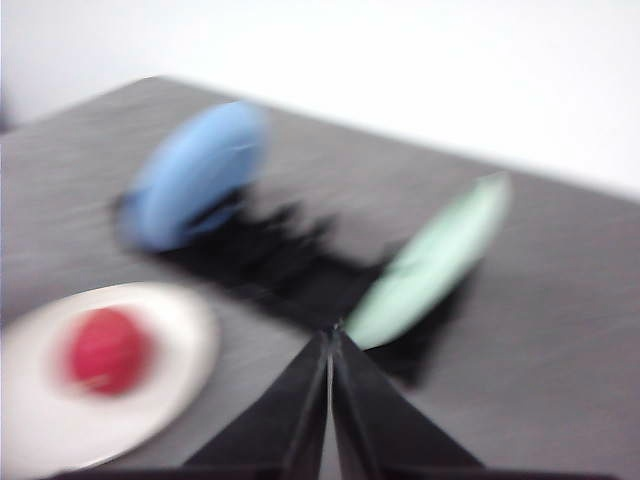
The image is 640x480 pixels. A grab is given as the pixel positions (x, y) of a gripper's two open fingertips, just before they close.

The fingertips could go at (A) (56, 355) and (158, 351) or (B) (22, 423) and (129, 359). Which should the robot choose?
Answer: A

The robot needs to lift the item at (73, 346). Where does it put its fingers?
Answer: [[54, 379], [157, 329]]

